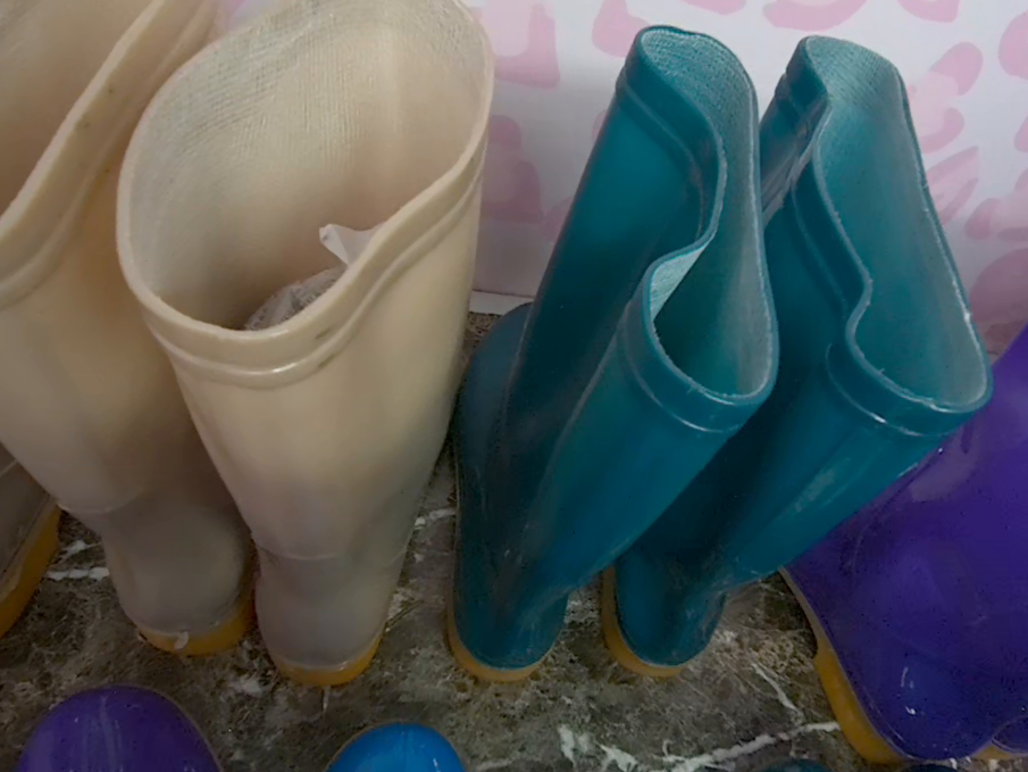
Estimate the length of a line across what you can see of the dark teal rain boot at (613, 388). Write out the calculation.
True span ≈ 27.4 cm
Endpoints: (470, 671), (755, 111)
Apparent span = √((755 - 470)² + (671 - 111)²) = 628 px
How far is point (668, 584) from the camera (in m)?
0.36
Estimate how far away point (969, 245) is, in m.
0.60
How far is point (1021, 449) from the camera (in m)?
0.33
